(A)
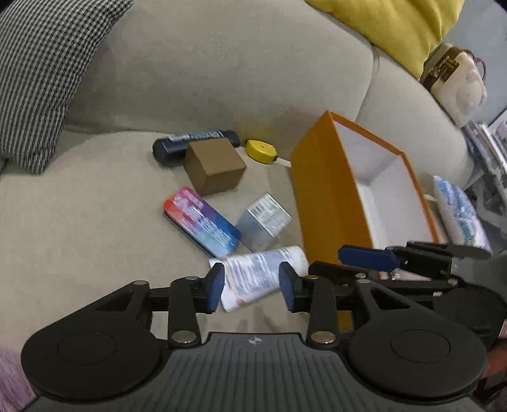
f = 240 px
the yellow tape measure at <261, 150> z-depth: 37 cm
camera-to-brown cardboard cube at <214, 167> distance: 27 cm
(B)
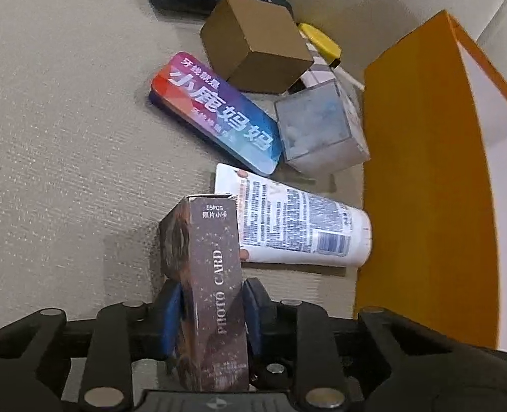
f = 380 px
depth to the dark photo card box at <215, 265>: 13 cm
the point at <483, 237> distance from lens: 20 cm
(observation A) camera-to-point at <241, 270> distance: 25 cm
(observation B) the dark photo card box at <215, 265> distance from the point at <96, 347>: 6 cm
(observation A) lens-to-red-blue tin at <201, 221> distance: 26 cm
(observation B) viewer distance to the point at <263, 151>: 24 cm
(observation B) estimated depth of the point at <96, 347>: 7 cm
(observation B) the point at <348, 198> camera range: 29 cm
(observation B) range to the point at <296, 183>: 27 cm
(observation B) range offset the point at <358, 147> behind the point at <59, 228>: 6 cm
